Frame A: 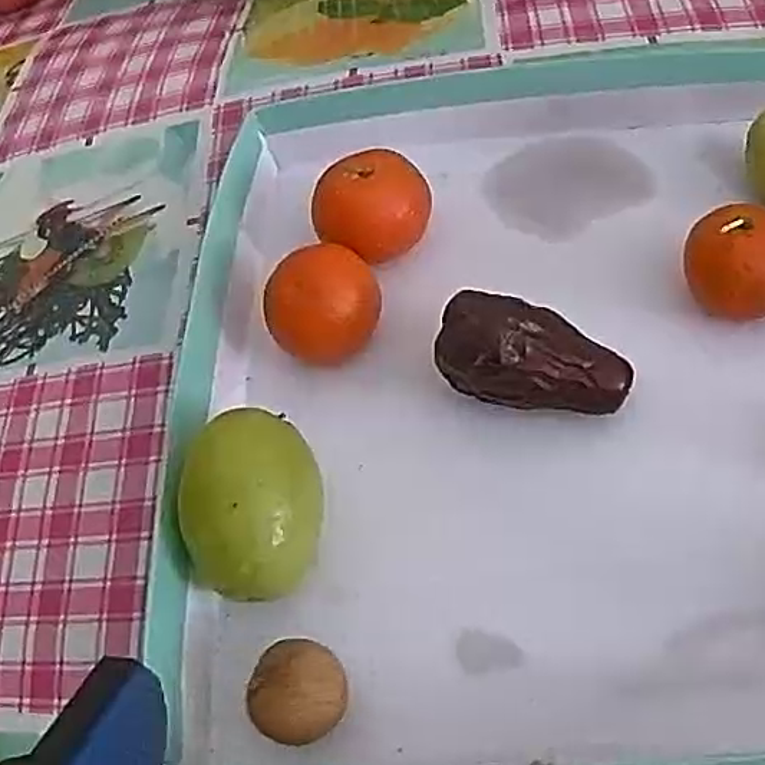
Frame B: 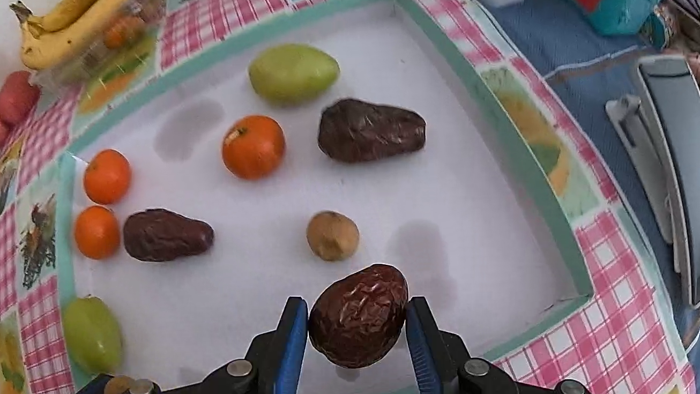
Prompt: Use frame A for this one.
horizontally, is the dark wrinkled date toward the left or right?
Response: Right

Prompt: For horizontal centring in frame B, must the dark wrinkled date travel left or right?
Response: Right

